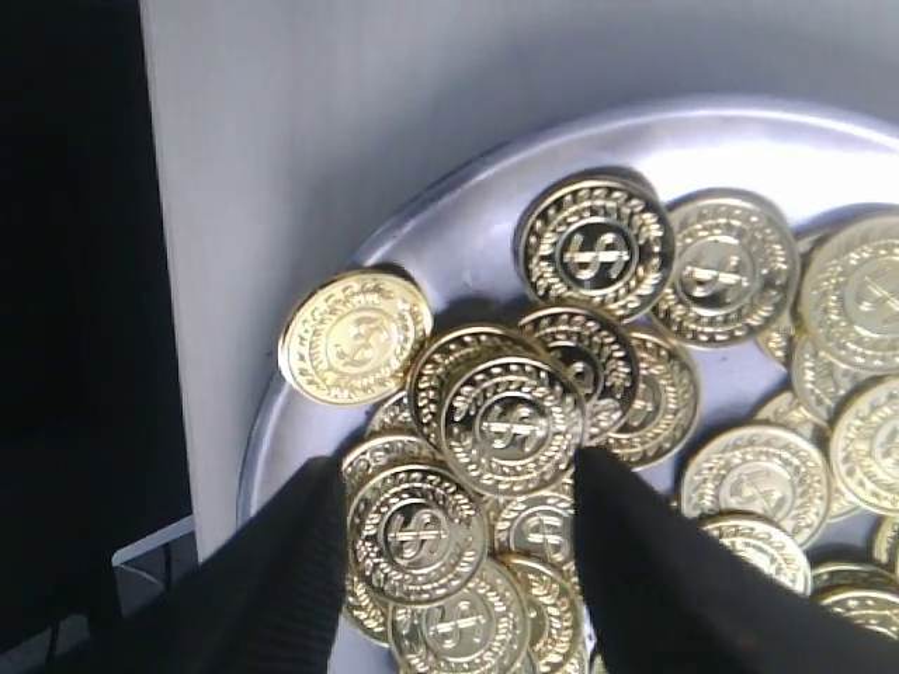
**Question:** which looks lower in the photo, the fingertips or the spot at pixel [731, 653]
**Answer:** the spot at pixel [731, 653]

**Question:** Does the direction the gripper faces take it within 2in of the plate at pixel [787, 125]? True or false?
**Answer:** false

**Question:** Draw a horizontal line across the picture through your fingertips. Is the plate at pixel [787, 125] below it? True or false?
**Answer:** false

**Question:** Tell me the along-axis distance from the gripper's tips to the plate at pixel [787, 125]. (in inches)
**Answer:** 1.6

